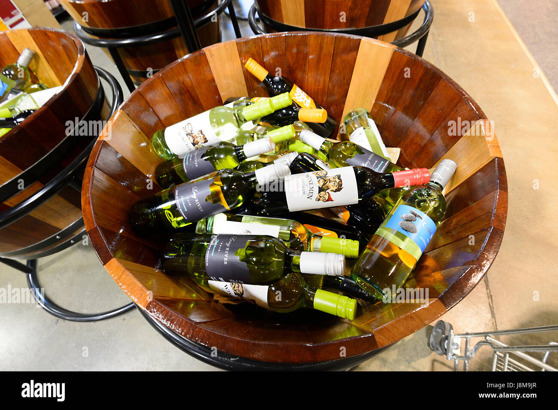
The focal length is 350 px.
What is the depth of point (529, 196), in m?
1.109
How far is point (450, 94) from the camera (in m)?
0.600
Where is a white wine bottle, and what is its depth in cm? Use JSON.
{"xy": [279, 231], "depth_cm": 59.0}
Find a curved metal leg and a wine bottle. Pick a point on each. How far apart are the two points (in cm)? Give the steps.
Curved metal leg: pixel (62, 311), depth ≈ 101.4 cm
Wine bottle: pixel (241, 259), depth ≈ 51.0 cm
Offset across the image ≈ 61.0 cm
Depth offset = 101.4 − 51.0 = 50.4 cm
Total distance = √(offset across the image² + depth offset²) = √(61.0² + 50.4²) = 79.1 cm
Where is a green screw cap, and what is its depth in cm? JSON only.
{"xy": [335, 304], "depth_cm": 49.3}
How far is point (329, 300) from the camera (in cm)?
49.6
